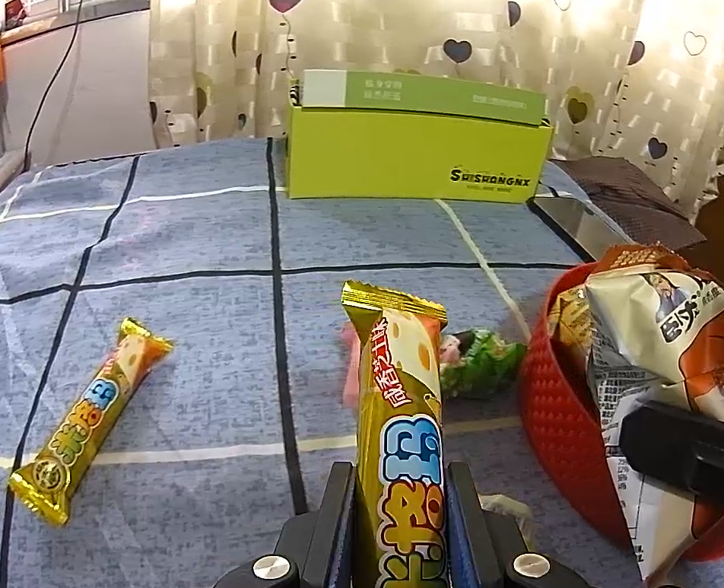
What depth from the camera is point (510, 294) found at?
0.34 m

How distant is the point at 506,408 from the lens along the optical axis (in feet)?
0.83

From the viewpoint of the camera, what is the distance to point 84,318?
28.8 centimetres

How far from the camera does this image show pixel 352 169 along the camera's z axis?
1.434 ft

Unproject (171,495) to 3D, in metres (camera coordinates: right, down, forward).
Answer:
(-0.093, 0.093, 0.195)

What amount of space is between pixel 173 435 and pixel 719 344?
23.9 cm

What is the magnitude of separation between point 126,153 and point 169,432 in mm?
652

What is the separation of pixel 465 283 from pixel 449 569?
0.909 feet

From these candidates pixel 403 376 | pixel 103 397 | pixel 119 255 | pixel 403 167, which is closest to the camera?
pixel 403 376

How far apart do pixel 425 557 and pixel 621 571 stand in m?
0.16

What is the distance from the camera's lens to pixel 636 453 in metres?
0.10

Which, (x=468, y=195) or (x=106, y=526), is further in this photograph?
(x=468, y=195)

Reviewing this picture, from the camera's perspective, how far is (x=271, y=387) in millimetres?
256

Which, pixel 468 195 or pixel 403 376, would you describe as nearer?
pixel 403 376

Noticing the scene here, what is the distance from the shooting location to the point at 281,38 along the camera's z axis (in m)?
0.61

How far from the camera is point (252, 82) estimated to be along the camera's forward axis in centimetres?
65.6

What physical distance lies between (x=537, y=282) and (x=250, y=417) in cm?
24.7

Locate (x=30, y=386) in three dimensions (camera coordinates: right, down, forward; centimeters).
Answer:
(-21.0, 4.9, 23.5)

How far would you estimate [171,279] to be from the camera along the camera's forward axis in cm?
32.6

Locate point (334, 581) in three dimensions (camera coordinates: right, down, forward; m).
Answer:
(-0.006, 0.050, 0.071)

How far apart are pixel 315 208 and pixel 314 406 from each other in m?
0.23

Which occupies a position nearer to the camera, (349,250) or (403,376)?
(403,376)

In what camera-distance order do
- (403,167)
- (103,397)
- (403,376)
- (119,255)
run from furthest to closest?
(403,167) → (119,255) → (103,397) → (403,376)
